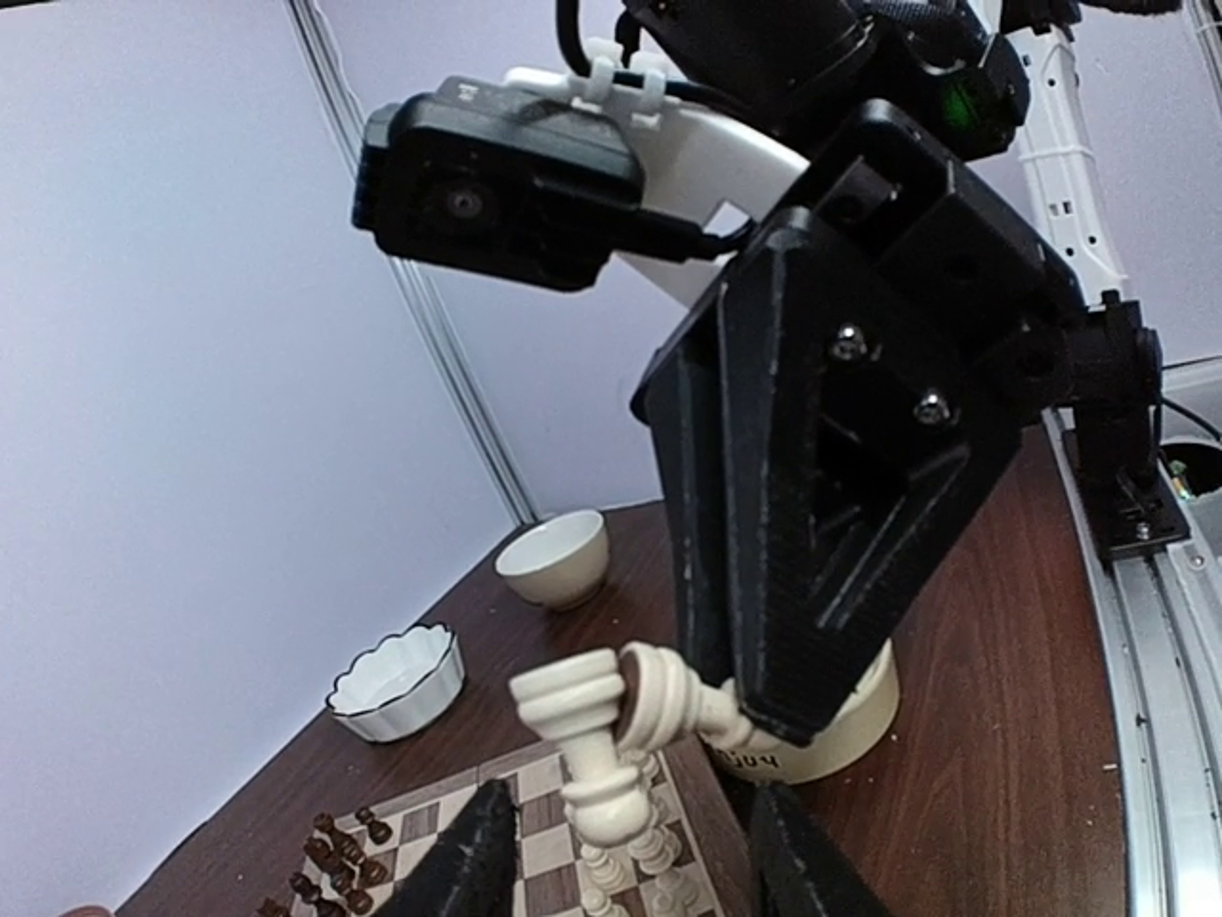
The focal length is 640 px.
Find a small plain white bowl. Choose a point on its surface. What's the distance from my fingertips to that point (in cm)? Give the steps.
Where the fingertips would meet: pixel (635, 811), depth ≈ 9.3 cm
Small plain white bowl: pixel (541, 572), depth ≈ 57.3 cm
Forward = object depth − fingertip depth = 57.3 − 9.3 = 48.0 cm
Right of the fingertips ≈ -8.0 cm
Down from the fingertips ≈ 3.2 cm
Total distance = √(forward² + right² + down²) = √(48.0² + (-8.0)² + 3.2²) = 48.8 cm
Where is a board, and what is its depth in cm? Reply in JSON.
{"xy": [548, 887], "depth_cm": 27.7}
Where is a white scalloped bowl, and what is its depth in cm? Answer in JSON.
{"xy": [417, 654], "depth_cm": 60.3}
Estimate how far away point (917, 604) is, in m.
0.40
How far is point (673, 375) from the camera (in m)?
0.14
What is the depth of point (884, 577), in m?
0.10
